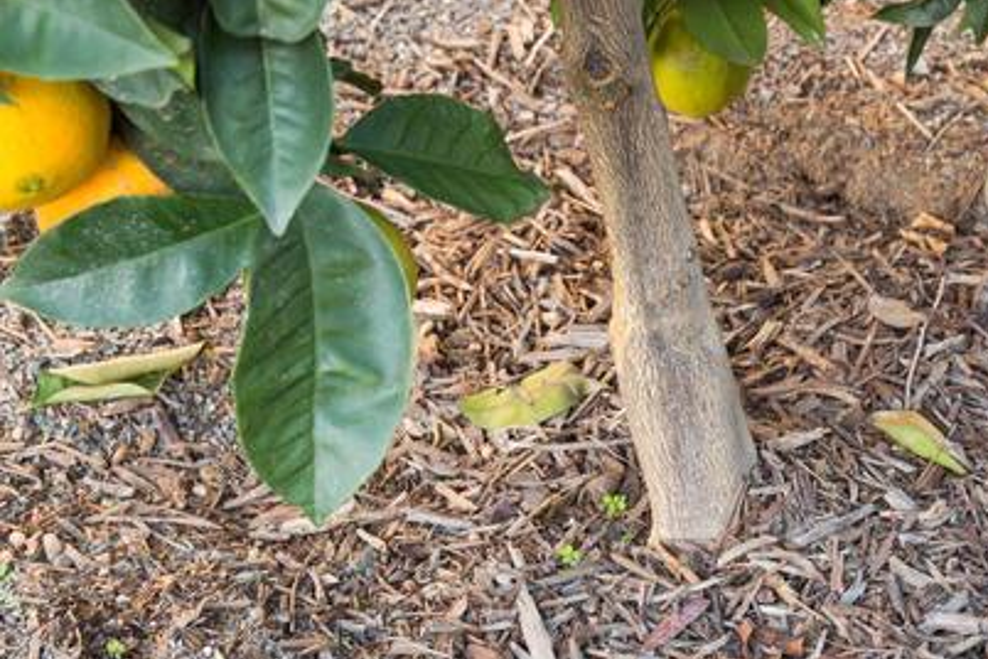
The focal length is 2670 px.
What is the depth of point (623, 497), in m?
1.248
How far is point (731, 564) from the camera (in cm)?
121.3
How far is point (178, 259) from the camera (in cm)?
85.0
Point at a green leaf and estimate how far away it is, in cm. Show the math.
Location: (323, 355)
Edges: (310, 517), (337, 195)
Span in the image = √((337 - 310)² + (517 - 195)²) = 323 px
True span ≈ 10.2 cm
Depth = focal length × true span / span in the image = 2670 × 10.2 / 323 = 84.3 cm
